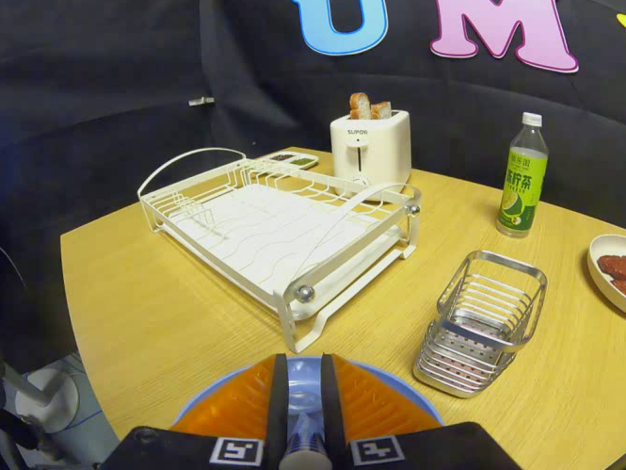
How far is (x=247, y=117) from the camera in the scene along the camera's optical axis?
3.458ft

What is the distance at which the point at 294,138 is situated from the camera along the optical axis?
100.4 centimetres

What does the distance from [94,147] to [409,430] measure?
112.4cm

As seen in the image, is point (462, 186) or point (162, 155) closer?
point (462, 186)

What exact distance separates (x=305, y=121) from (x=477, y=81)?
55.8cm

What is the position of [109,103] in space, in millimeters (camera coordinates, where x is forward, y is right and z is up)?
(773, -677, 505)

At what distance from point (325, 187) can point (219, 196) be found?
221 mm

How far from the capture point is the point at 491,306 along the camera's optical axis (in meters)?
0.290

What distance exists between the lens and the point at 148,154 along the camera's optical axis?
0.958 metres

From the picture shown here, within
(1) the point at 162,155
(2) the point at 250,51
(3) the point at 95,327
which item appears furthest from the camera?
(1) the point at 162,155

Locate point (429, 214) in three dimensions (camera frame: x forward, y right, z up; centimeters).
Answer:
(52.6, 21.0, 4.2)

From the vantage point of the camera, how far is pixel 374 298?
35.7 cm

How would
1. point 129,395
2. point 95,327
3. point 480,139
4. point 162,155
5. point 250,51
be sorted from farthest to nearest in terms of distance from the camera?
1. point 162,155
2. point 250,51
3. point 480,139
4. point 95,327
5. point 129,395

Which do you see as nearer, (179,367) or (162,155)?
(179,367)

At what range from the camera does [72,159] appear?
2.468 feet

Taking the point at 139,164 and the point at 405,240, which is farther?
the point at 139,164

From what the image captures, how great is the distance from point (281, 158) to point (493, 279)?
644 mm

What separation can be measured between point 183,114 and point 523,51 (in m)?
1.096

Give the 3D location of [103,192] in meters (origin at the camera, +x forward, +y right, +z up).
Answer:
(0.883, -0.727, 0.168)

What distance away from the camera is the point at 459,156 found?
676 millimetres

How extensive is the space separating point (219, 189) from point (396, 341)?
1.712 feet

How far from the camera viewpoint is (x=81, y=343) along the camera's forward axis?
11.51 inches

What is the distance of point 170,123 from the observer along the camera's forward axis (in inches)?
38.24
